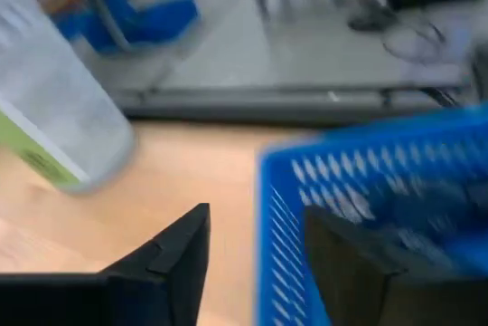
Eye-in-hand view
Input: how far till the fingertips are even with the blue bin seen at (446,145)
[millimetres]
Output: 61 mm
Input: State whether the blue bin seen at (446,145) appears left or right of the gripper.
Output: right
